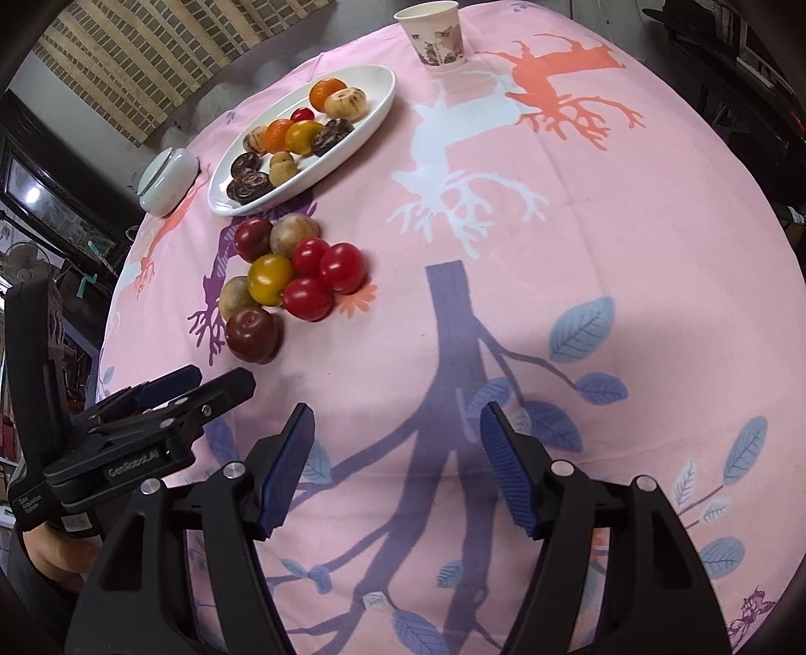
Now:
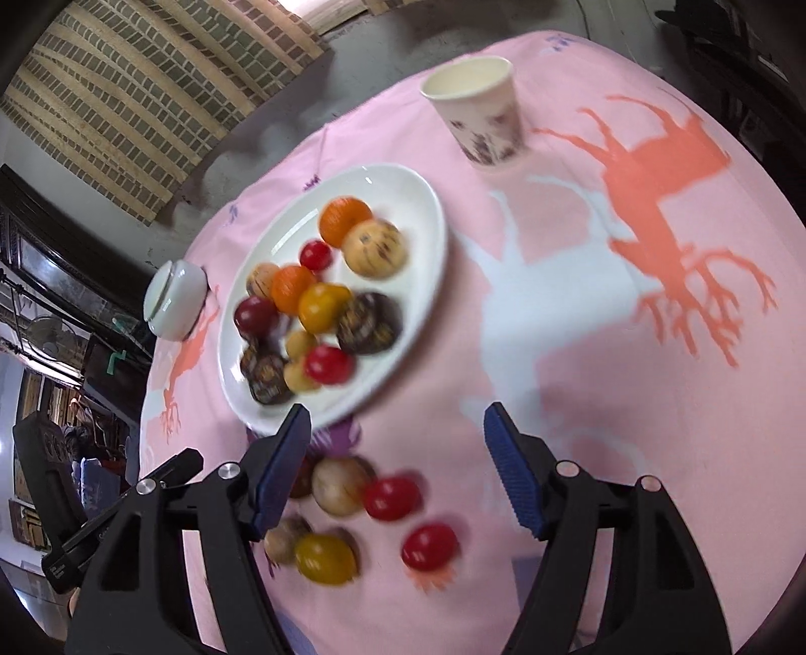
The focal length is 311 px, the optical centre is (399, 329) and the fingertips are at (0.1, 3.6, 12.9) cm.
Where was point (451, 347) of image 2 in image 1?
[389, 148]
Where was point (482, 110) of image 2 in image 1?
[433, 27]
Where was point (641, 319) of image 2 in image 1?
[521, 123]
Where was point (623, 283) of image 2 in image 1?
[512, 110]
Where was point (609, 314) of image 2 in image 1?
[500, 123]
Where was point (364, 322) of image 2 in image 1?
[332, 132]
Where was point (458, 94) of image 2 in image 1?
[417, 16]
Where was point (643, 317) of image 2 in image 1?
[523, 122]
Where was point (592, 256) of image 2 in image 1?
[493, 100]
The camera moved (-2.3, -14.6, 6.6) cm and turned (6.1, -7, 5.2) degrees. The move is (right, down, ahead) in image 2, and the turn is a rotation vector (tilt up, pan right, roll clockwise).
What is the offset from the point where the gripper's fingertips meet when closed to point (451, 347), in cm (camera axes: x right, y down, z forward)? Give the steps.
Match in image 1: (389, 148)
Lens distortion: too large to triangulate
Depth ≈ 19.4 cm
Right of the camera = (x − centre x) × depth ÷ focal length = (451 − 399) × 19.4 ÷ 311 = 3.2 cm
Down from the camera = (y − centre y) × depth ÷ focal length = (347 − 329) × 19.4 ÷ 311 = 1.1 cm
Offset = (right, down, depth) − fingertips = (3.2, 1.1, 19.4) − (0.1, 3.6, 12.9) = (3.1, -2.5, 6.5) cm
Between the fingers? no
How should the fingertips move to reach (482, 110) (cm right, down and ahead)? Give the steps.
Match in image 1: (433, 27)
Lens distortion: too large to triangulate
Depth ≈ 16.7 cm
Right of the camera ≈ 5.7 cm
Down from the camera ≈ -14.9 cm
Offset = (right, down, depth) − fingertips = (5.7, -14.9, 16.7) − (0.1, 3.6, 12.9) = (5.6, -18.5, 3.8) cm
Between the fingers? no
